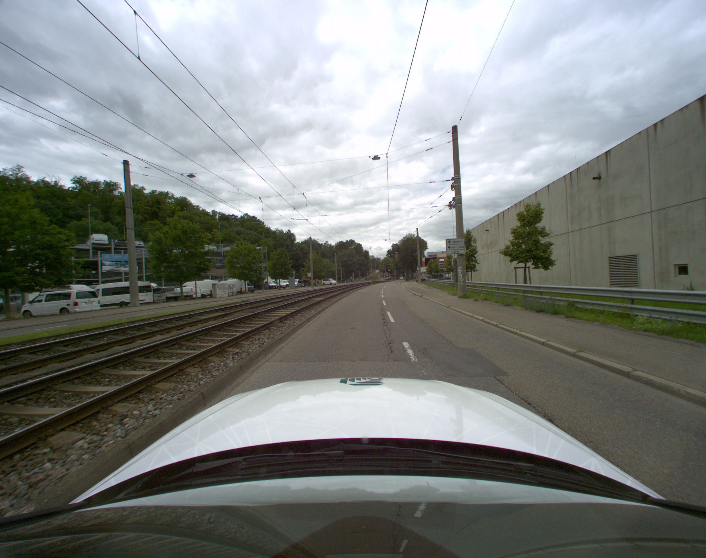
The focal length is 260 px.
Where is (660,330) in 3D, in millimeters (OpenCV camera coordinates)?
(6686, 1156, 5832)

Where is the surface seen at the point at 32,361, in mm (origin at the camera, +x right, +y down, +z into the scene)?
(-7224, 1851, 5862)

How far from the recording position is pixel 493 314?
9.94 m

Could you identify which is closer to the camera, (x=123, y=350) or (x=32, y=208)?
(x=123, y=350)

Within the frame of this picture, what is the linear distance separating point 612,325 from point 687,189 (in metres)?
8.36

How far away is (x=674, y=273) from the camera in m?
10.8

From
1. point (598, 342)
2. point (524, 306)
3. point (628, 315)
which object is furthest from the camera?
point (524, 306)

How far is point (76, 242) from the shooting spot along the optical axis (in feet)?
53.0

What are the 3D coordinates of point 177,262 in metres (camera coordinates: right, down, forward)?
(-17.37, -1.44, 25.48)

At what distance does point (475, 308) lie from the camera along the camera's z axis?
1162 centimetres

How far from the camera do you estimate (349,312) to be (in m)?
11.7

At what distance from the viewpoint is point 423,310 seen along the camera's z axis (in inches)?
488

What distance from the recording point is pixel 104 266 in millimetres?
38068

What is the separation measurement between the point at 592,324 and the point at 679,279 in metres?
7.53

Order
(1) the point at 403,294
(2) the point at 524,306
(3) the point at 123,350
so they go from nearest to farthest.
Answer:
(3) the point at 123,350 < (2) the point at 524,306 < (1) the point at 403,294

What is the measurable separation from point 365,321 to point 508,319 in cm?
472

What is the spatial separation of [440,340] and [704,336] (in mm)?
4917

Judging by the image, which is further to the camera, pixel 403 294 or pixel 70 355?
pixel 403 294

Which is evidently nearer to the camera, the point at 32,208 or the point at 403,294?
the point at 32,208

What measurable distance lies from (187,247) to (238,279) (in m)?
12.3

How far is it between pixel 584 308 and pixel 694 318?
2.81 m

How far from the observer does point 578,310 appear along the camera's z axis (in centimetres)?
905

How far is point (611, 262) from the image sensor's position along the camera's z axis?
13.8 m
